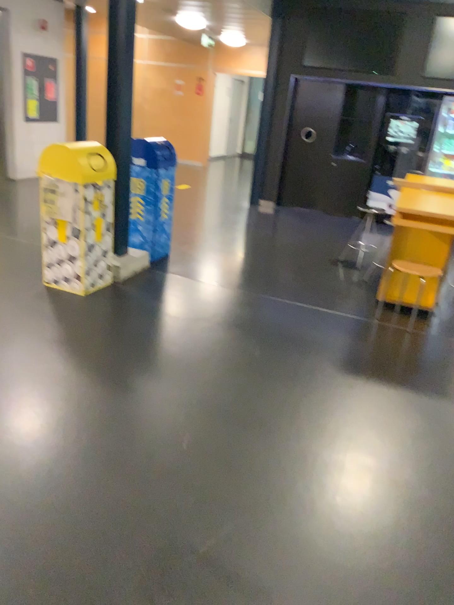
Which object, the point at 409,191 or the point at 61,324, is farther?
the point at 409,191

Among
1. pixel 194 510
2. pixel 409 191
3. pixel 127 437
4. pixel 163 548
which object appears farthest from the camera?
pixel 409 191

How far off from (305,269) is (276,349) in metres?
1.78

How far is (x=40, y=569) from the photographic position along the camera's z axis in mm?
1601

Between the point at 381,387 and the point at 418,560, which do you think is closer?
the point at 418,560

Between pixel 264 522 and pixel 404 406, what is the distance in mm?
1238

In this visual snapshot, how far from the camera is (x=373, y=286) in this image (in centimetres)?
467

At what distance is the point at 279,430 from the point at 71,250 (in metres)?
2.10

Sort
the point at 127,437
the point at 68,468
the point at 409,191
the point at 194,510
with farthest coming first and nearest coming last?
the point at 409,191 → the point at 127,437 → the point at 68,468 → the point at 194,510

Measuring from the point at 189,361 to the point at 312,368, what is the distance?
2.47ft

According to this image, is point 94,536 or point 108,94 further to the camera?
point 108,94

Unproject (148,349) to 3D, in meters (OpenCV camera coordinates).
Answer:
(-0.47, 0.33, 3.06)

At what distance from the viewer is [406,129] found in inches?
181

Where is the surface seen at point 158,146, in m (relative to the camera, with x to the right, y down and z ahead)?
(-0.60, -1.32, 4.45)

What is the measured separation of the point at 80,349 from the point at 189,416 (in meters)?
0.89

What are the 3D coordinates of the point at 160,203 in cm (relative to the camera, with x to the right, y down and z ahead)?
(-59, -84, 455)

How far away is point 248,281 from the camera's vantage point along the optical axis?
4395 mm

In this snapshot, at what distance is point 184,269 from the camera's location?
4.52 meters

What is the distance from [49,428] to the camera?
2.27 meters

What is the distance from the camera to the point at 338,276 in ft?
15.7

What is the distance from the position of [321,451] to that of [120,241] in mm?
2529

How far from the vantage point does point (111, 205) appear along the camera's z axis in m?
3.88

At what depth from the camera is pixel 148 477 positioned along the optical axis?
2043 mm
